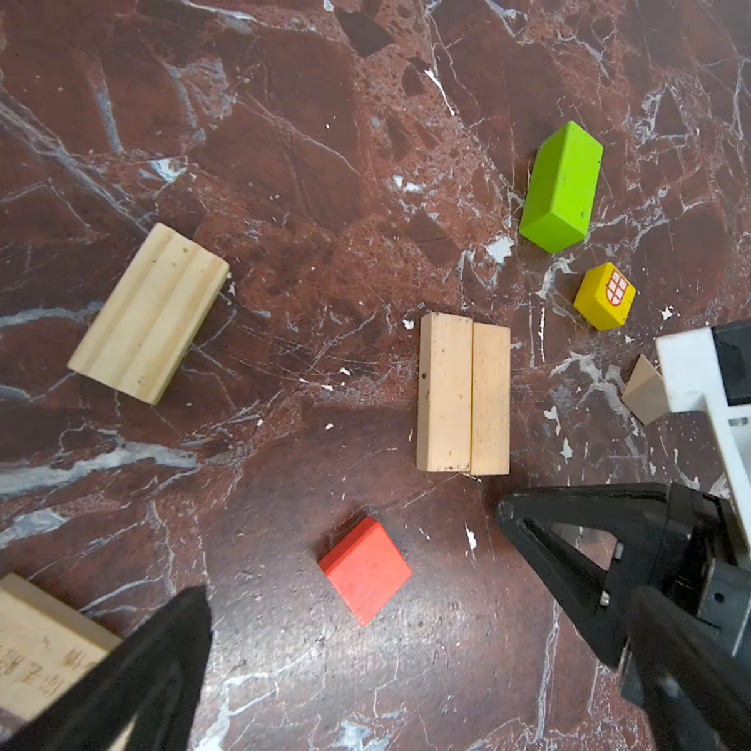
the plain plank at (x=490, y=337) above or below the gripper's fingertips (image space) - above
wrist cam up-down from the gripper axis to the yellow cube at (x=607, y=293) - up 1.1 centimeters
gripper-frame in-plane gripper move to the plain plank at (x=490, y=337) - right 3.9 centimeters / up 0.1 centimeters
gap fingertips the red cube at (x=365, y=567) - 10.1 centimeters
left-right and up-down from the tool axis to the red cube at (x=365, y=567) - left 2.4 centimeters / down 6.8 centimeters
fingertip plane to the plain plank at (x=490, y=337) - 15.2 centimeters
